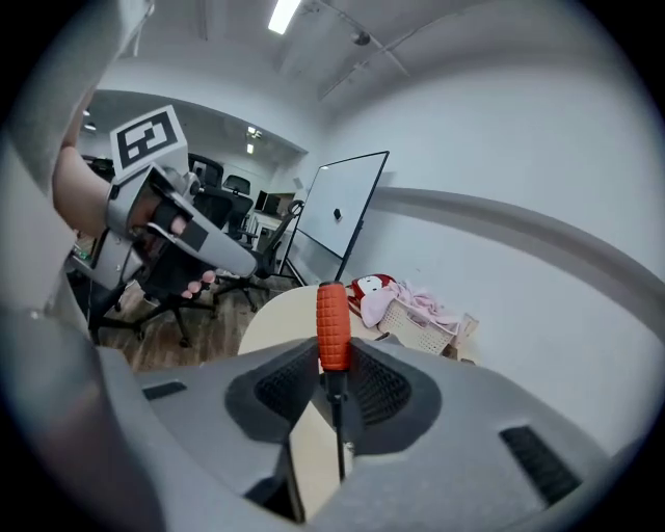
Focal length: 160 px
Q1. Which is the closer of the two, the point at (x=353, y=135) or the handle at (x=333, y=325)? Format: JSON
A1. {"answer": "handle at (x=333, y=325)"}

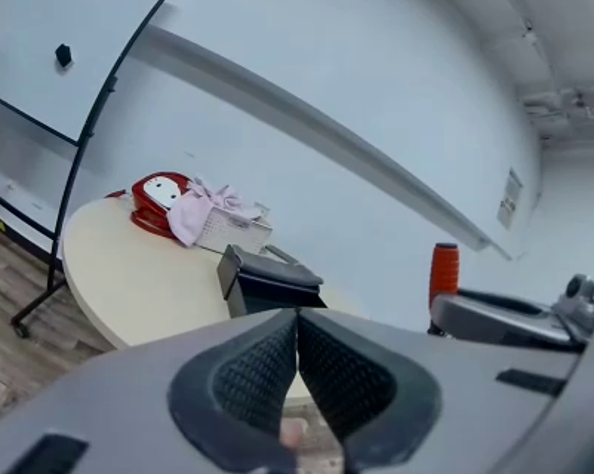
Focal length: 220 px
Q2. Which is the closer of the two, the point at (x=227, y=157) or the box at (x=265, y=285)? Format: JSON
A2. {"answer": "box at (x=265, y=285)"}

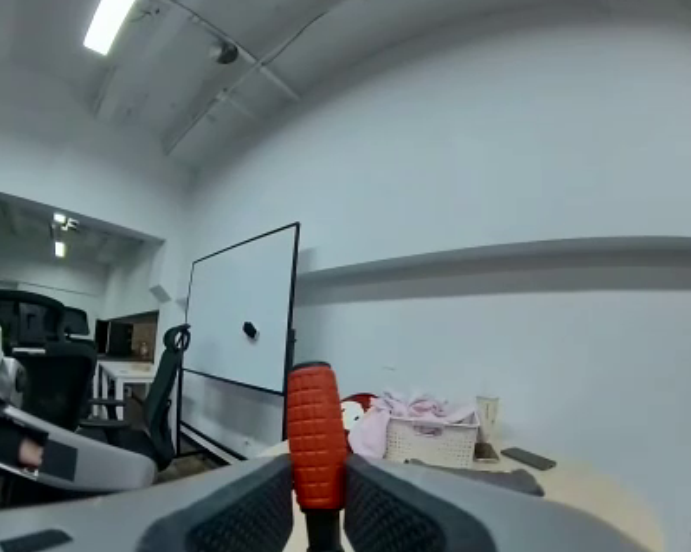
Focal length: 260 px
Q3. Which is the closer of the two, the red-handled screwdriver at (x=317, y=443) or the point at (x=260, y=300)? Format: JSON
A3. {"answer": "red-handled screwdriver at (x=317, y=443)"}

